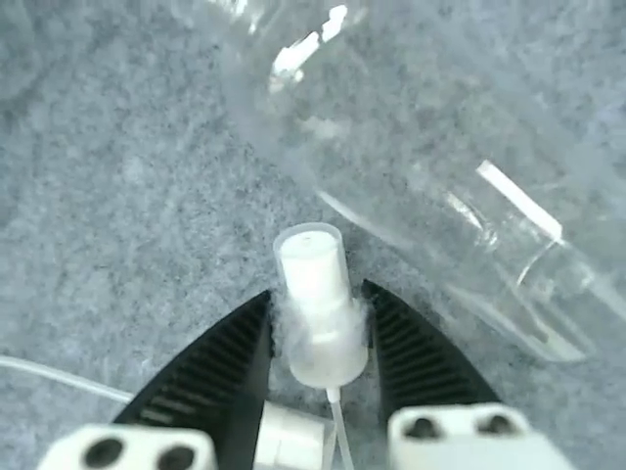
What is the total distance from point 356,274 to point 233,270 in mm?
37

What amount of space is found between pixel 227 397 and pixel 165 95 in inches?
2.99

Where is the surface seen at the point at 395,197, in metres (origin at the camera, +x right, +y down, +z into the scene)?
(0.022, -0.010, 0.119)

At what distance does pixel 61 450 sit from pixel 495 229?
109 millimetres

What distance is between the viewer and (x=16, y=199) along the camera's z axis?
0.128 meters

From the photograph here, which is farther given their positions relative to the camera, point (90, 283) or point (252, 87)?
point (90, 283)

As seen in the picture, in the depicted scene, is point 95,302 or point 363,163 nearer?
point 363,163

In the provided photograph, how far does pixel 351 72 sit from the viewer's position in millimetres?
109

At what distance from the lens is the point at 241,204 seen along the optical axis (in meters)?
0.123

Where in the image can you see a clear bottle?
(421, 176)

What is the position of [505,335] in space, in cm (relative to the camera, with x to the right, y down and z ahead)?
(5.7, 3.0, 13.2)

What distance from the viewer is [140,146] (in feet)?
0.393

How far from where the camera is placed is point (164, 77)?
0.113 meters

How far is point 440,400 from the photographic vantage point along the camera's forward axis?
0.085m

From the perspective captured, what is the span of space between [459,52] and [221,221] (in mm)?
76

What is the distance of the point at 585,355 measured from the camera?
0.132 metres

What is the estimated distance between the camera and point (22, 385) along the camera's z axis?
0.503 feet

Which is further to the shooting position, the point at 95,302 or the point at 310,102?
the point at 95,302
